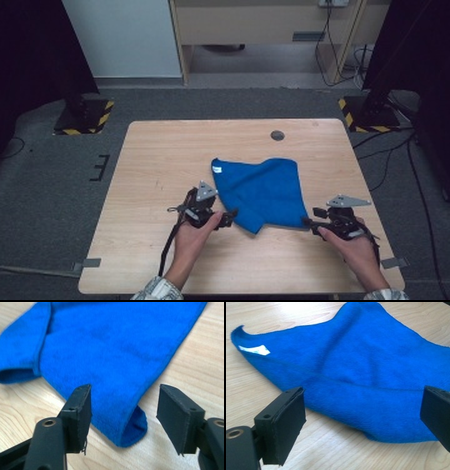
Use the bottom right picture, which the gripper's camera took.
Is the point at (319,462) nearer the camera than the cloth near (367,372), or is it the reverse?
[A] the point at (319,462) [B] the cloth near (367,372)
A

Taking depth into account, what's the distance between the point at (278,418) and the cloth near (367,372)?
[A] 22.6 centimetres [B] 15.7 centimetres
B

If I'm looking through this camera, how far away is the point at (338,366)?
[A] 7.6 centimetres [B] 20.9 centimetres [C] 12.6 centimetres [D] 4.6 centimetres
B

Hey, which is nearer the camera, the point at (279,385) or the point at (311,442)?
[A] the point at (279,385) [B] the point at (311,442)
B

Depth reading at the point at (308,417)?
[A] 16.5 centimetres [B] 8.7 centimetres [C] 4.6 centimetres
A

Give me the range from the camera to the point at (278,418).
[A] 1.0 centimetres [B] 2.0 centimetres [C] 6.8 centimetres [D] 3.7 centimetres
C

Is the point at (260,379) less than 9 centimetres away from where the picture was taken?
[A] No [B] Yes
A

